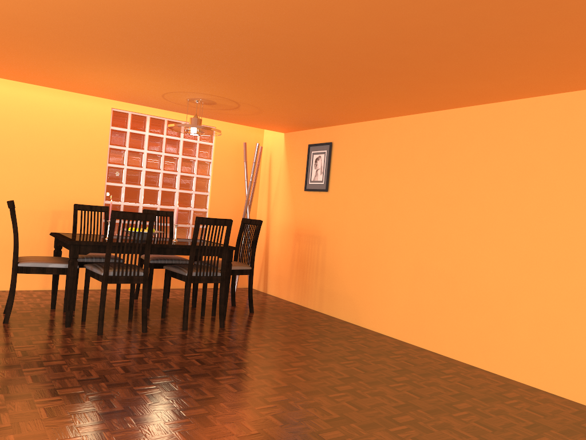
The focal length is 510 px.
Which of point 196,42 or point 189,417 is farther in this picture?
point 196,42

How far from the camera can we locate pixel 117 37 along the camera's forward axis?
264cm

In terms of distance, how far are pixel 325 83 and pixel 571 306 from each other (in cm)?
193

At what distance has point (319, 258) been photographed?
4.73 m

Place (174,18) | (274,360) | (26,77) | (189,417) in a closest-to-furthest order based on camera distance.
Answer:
(189,417) < (174,18) < (274,360) < (26,77)

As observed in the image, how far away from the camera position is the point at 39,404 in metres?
2.12

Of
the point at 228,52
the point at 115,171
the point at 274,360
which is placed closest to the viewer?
the point at 228,52

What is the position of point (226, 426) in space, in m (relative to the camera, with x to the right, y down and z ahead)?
(-0.27, 0.84, 2.06)

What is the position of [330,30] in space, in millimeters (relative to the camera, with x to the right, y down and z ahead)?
(168, -847, 2273)

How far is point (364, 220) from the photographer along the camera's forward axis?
425cm

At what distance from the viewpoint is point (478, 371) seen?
3.18 m

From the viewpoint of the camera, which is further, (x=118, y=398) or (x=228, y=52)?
(x=228, y=52)

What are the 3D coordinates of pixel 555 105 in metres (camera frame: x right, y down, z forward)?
(1.53, -0.67, 2.96)

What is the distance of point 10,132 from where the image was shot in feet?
14.2

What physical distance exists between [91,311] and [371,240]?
2.26 meters

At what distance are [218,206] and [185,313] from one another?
205 centimetres

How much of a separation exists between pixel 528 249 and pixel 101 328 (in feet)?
8.84

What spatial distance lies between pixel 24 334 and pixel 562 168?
11.0ft

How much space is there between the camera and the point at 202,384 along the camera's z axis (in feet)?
8.25

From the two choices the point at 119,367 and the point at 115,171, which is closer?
the point at 119,367

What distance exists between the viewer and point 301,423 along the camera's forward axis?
7.07 ft

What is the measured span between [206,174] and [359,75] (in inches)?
109

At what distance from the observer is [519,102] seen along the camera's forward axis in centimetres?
315
